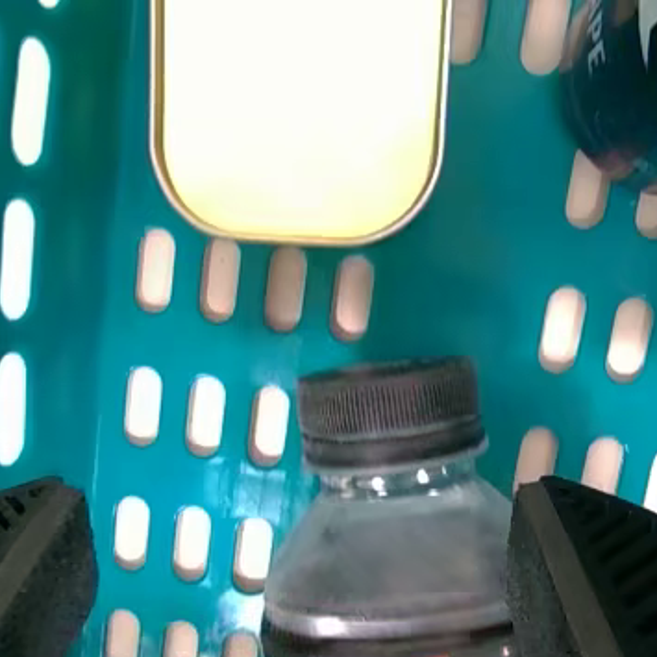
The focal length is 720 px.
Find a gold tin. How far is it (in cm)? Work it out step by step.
Position in the image: (300, 110)
Endpoints: (152, 123), (443, 123)
Apparent size = 443 − 152 = 291 px
Actual size ≈ 5.6 cm
Depth = focal length × actual size ÷ apparent size = 720 × 5.6 ÷ 291 = 13.9 cm
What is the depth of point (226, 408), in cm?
19.9
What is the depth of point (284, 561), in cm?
16.1
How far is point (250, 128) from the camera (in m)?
0.138
